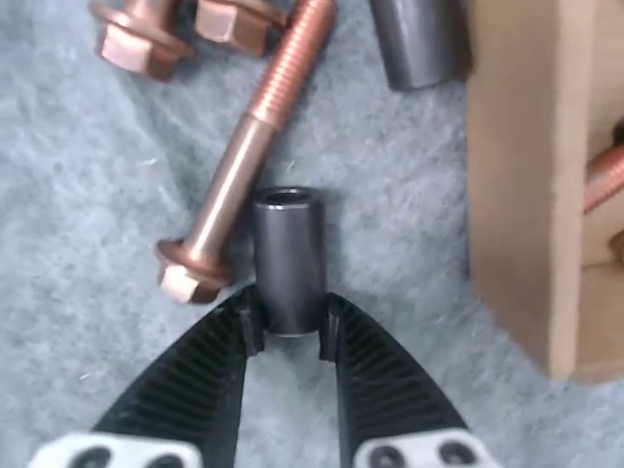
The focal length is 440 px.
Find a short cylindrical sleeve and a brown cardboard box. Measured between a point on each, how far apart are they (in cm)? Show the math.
Short cylindrical sleeve: at (288, 249), depth: about 10.5 cm
Brown cardboard box: at (516, 175), depth: about 8.8 cm
Gap in the image plane: about 4.9 cm
Depth gap = 10.5 - 8.8 = 1.7 cm
Total distance = sqrt(gap in the image plane^2 + depth gap^2) = sqrt(4.9^2 + 1.7^2) = 5.2 cm
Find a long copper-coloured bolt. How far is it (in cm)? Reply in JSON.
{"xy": [249, 165], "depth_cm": 10.3}
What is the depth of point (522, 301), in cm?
9.6
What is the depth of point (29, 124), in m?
0.10
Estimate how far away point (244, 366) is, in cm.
10.9
